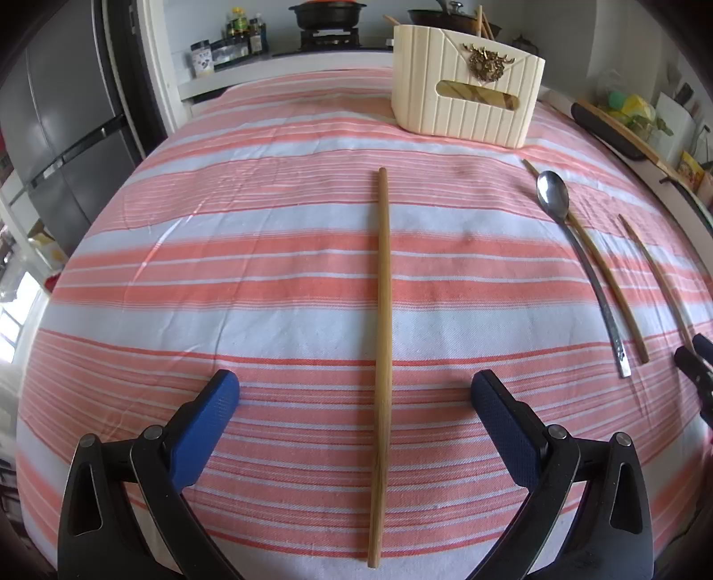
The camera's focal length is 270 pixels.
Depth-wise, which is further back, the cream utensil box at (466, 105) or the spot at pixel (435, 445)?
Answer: cream utensil box at (466, 105)
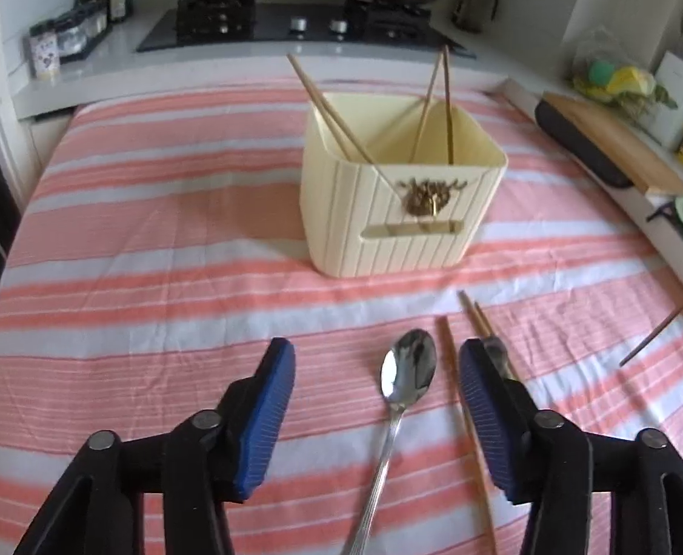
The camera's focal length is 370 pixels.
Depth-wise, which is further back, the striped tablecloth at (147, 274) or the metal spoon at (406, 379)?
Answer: striped tablecloth
